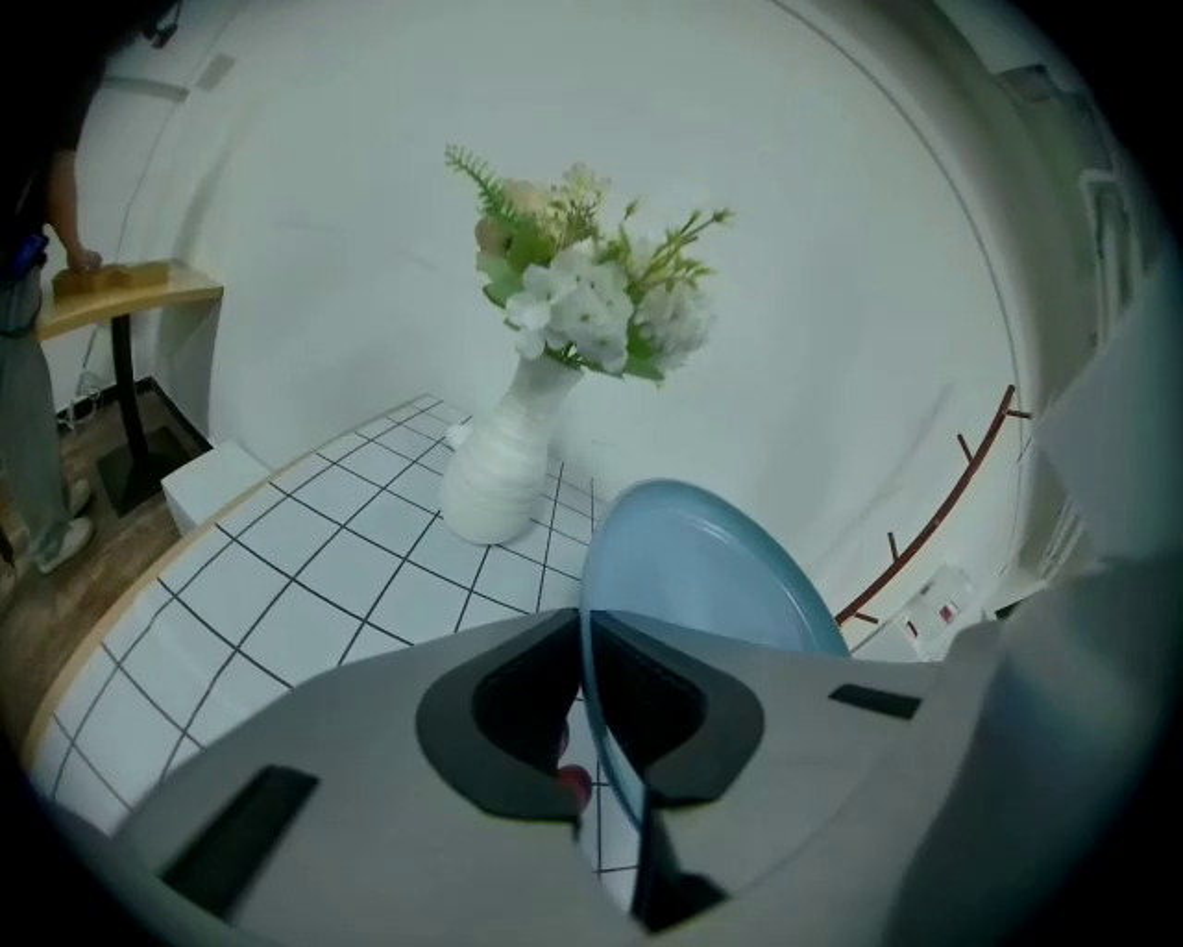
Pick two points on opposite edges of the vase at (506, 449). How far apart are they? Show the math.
Real span ≈ 8.4 cm
Endpoints: (463, 436), (549, 462)
Span in the image = √((549 - 463)² + (462 - 436)²) = 90 px
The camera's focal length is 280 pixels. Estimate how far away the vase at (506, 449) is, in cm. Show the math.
Distance from the camera = focal length × real span / span in the image = 280 × 8.4 / 90 = 26.1 cm
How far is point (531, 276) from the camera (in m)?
0.14
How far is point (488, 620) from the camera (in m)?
0.22
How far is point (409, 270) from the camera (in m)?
0.41
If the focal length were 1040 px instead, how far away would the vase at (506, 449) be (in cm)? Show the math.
Distance from the camera = focal length × real span / span in the image = 1040 × 8.4 / 90 = 97.1 cm
